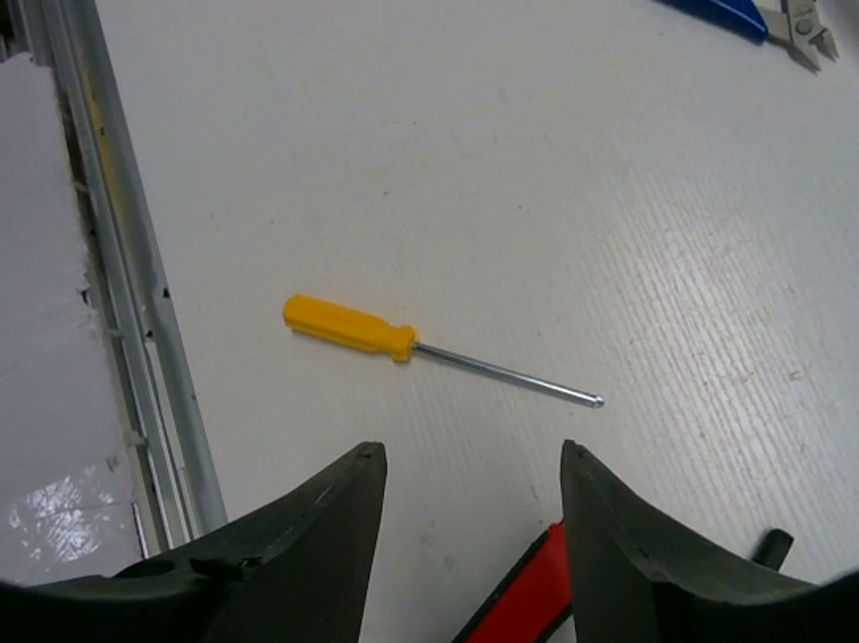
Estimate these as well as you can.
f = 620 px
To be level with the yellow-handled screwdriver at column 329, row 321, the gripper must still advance 13.8 centimetres.
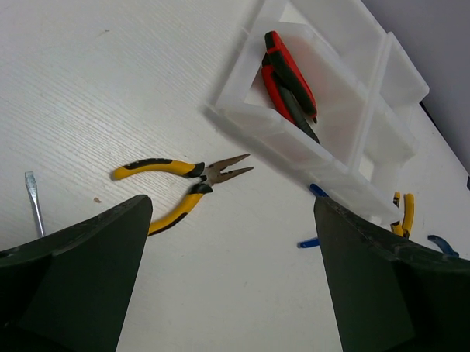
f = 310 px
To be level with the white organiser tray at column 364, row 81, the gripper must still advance 28.6 centimetres.
